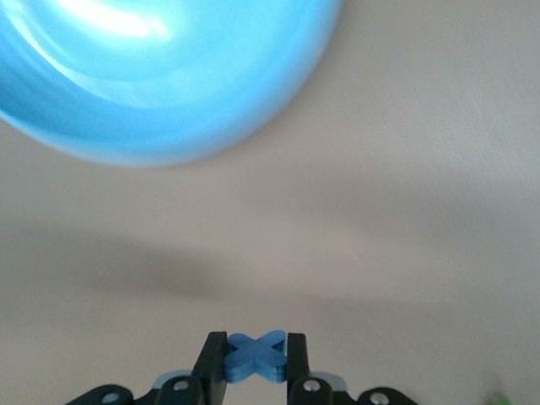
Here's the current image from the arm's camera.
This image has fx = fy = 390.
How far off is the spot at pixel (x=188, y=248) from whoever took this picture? ~23 cm
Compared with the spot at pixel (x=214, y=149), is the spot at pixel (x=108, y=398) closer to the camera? yes
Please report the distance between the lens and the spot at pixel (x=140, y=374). ~25 cm
